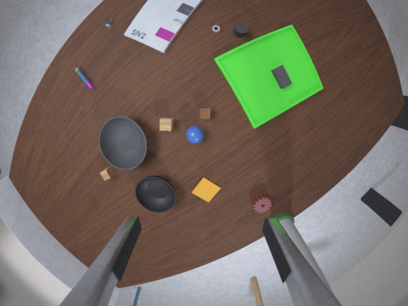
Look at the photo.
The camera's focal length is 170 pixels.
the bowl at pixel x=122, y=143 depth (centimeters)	39.9
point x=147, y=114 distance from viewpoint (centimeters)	38.1
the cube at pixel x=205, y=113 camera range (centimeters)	36.0
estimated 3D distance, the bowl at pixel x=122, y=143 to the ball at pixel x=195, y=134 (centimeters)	19.6
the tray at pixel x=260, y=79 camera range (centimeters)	35.2
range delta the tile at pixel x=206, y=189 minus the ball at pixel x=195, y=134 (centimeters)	8.3
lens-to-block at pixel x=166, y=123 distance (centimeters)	36.3
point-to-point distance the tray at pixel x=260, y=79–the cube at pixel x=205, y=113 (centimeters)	15.4
